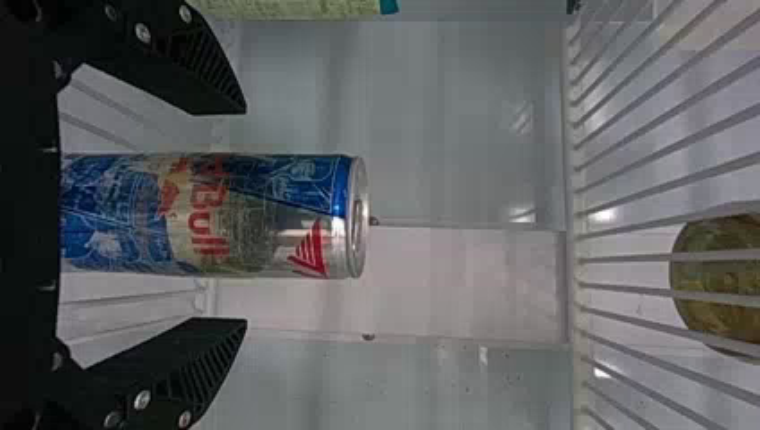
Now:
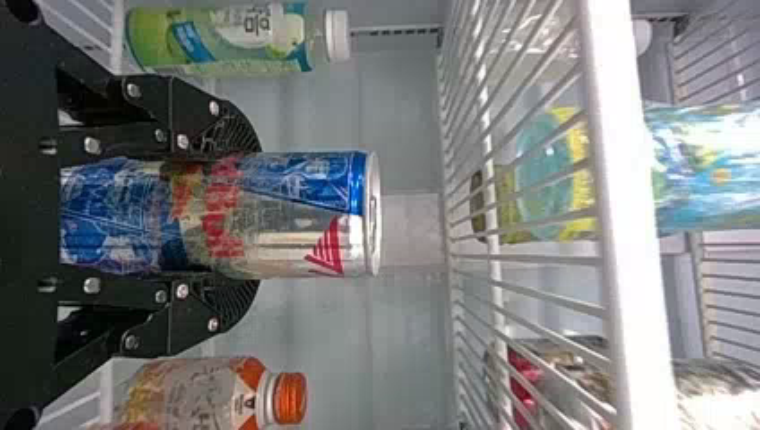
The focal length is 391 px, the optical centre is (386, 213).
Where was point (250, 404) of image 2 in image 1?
out of view
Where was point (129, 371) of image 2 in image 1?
out of view
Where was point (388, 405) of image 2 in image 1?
out of view
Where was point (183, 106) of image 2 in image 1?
moved
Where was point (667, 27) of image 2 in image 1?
out of view
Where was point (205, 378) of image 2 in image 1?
out of view
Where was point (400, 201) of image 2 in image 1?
[498, 240]
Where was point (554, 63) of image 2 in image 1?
out of view
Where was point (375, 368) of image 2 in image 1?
out of view
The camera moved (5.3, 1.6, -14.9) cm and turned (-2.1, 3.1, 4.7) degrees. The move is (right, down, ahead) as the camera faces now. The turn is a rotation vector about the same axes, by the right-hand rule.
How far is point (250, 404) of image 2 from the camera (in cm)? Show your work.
In image 1: out of view, so can't triangulate
Depth by eye ≈ 28.7 cm
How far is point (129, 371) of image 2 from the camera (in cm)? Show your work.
In image 1: out of view, so can't triangulate
Depth by eye ≈ 31.1 cm
